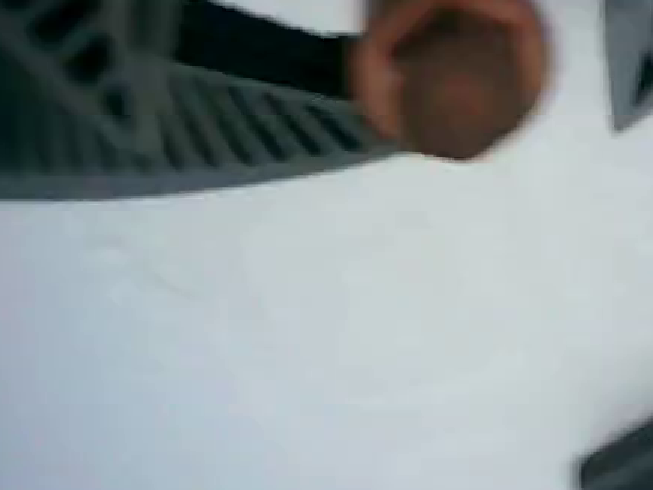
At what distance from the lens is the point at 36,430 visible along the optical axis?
23.2 centimetres

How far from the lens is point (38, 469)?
0.741 feet

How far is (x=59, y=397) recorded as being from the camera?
24.0 centimetres

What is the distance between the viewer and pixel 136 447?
237 millimetres

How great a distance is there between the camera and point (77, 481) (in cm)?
22.6
